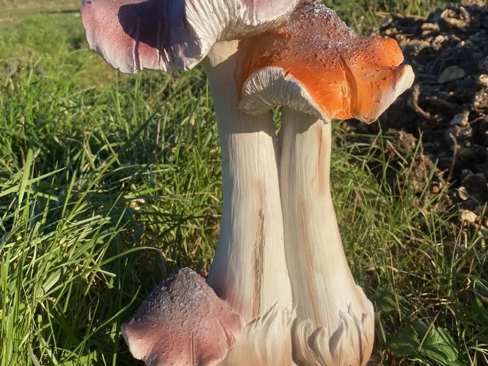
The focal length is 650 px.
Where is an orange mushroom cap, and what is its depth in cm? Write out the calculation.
Pixel: (321, 68)
Opposite edges: (239, 63), (413, 75)
Size in the image = sqrt((413 - 239)**2 + (75 - 63)**2) = 174 px
Actual size ~ 15.8 cm
Depth = focal length * actual size / size in the image = 650 * 15.8 / 174 = 59.0 cm
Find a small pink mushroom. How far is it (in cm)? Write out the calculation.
Pixel: (182, 325)
Opposite edges: (126, 340), (233, 312)
Size in the image = sqrt((233 - 126)**2 + (340 - 312)**2) = 111 px
Actual size ~ 10.7 cm
Depth = focal length * actual size / size in the image = 650 * 10.7 / 111 = 62.7 cm
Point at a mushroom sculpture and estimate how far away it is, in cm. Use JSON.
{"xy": [257, 171], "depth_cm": 65.9}
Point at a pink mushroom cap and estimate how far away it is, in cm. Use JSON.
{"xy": [187, 4], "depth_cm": 51.2}
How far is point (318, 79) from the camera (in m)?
0.570
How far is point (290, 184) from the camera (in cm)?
67.6
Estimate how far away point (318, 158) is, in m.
0.667
